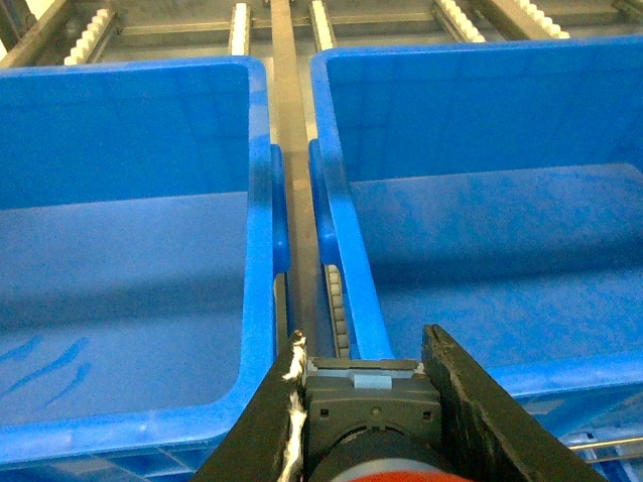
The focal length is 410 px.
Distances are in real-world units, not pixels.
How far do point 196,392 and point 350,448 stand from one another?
30.3cm

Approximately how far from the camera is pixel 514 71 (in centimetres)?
39.9

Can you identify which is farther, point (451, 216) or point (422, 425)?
point (451, 216)

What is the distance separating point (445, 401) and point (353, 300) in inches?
4.78

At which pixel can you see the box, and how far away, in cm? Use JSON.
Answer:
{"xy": [473, 201], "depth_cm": 47.9}

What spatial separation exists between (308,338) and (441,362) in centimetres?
29.1

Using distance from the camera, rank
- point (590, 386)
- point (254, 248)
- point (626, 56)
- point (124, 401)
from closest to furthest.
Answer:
point (590, 386), point (254, 248), point (124, 401), point (626, 56)

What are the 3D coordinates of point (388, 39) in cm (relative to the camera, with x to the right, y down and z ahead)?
(16.6, -49.4, 101.0)

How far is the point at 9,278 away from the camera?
42.0 centimetres

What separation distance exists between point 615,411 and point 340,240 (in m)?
0.196

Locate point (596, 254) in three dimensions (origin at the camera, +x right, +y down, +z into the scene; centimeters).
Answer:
(29.6, 1.5, 43.1)

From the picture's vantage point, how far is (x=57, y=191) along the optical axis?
46.2cm

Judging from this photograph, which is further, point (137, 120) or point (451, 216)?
point (451, 216)

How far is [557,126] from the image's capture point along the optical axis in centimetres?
46.1

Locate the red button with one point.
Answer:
(394, 474)

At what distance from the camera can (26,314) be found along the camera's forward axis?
0.394 meters

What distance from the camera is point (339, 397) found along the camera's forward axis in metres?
0.081

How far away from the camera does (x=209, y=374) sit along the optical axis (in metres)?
0.352

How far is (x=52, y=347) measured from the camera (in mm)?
370
